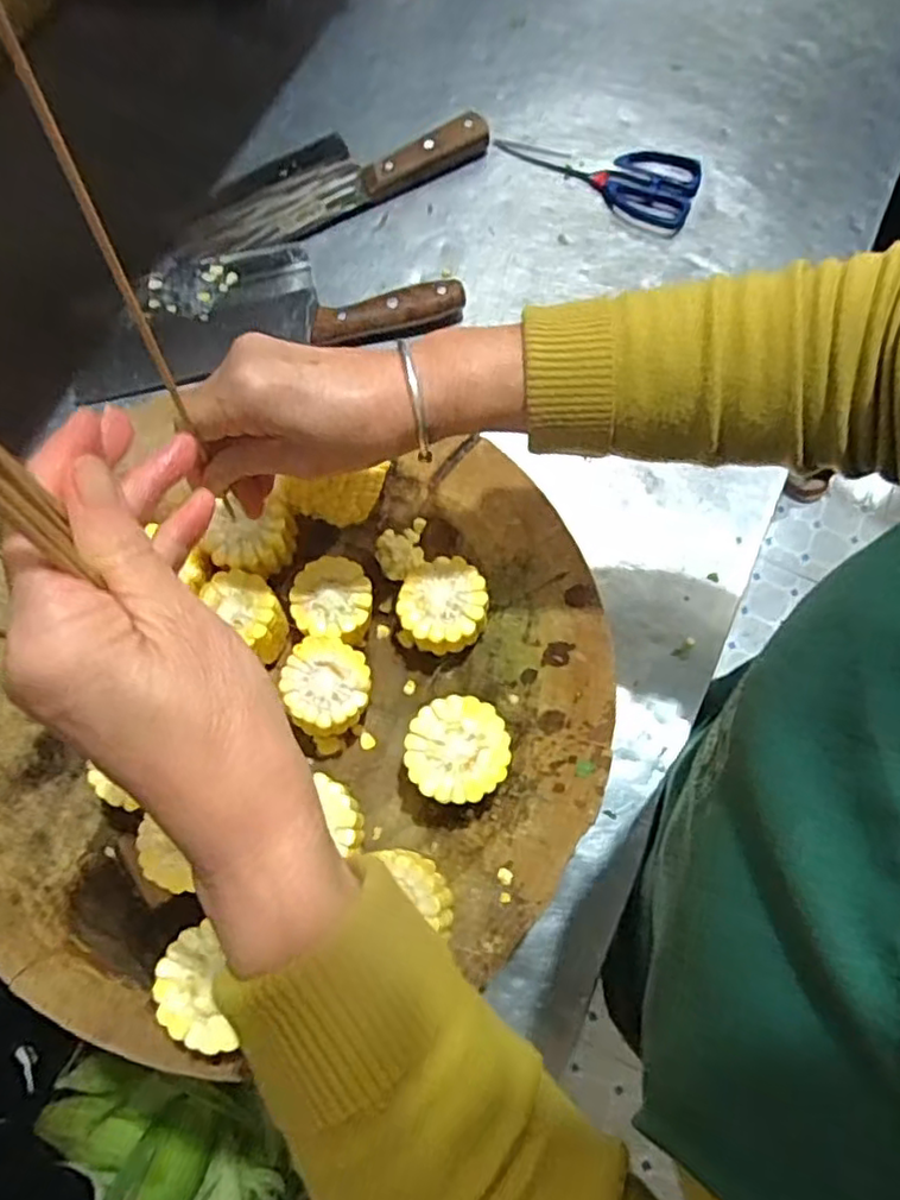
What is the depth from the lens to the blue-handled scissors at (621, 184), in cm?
66.6
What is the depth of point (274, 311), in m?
0.599
